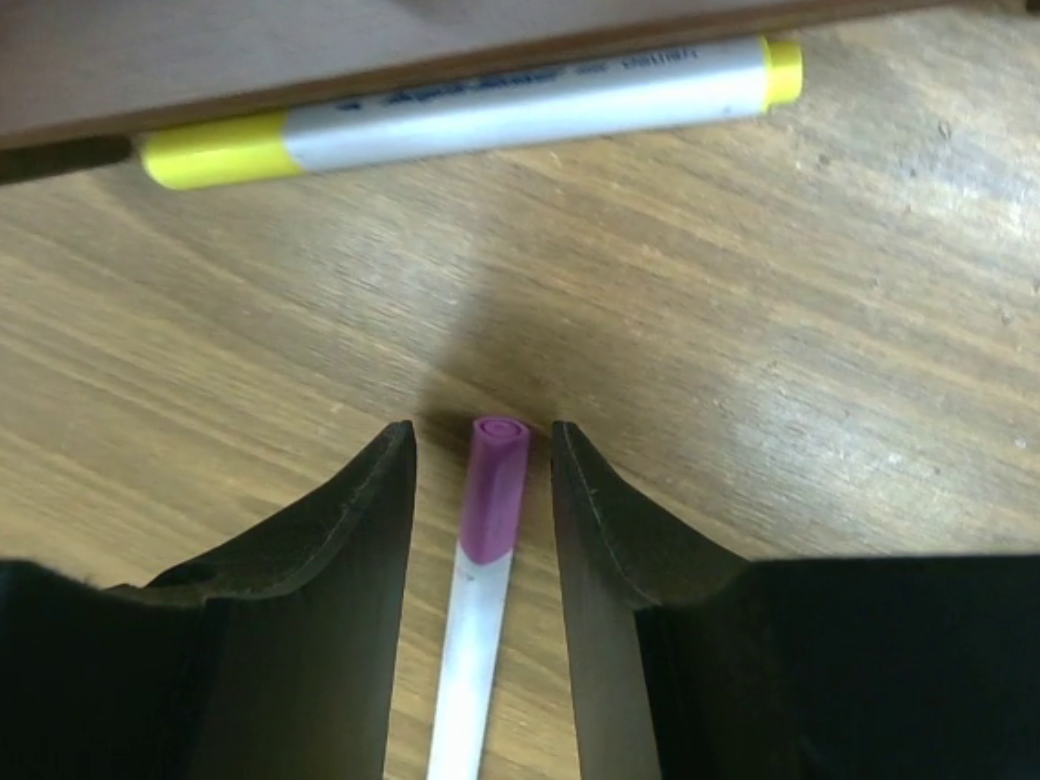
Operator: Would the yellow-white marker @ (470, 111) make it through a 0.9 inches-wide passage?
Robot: yes
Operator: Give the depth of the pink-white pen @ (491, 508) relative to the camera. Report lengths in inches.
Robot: 6.2 inches
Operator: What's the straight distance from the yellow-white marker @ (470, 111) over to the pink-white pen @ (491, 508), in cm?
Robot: 8.2 centimeters
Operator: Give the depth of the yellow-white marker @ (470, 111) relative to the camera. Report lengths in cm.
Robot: 12.8 centimeters
